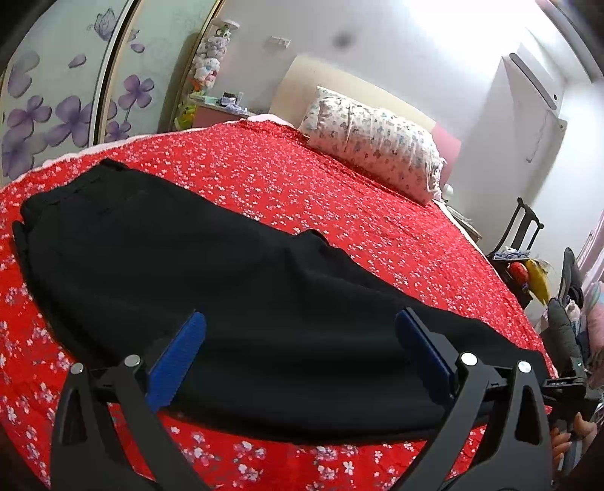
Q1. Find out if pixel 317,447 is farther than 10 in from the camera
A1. no

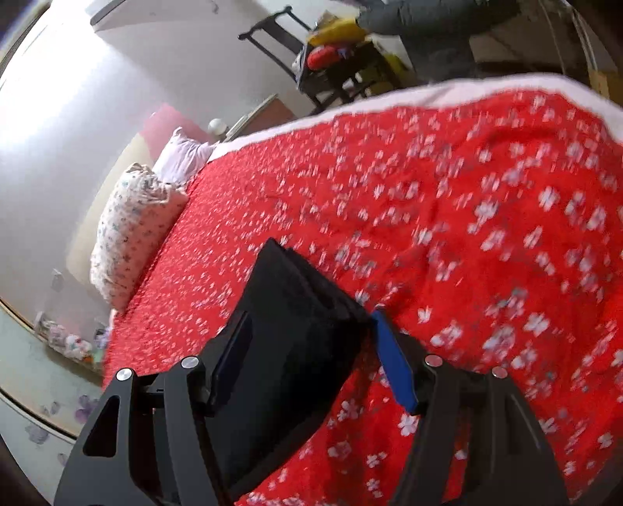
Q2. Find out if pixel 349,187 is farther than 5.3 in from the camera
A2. yes

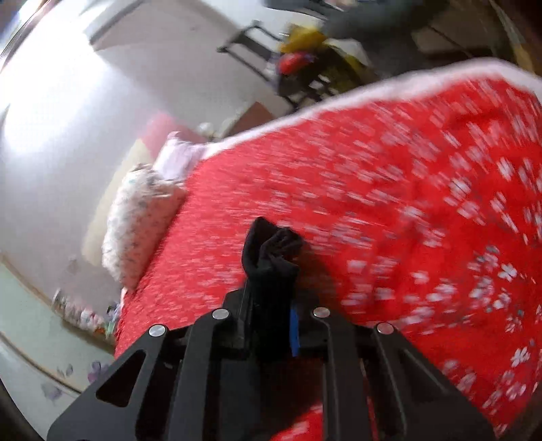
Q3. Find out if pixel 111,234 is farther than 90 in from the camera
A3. no

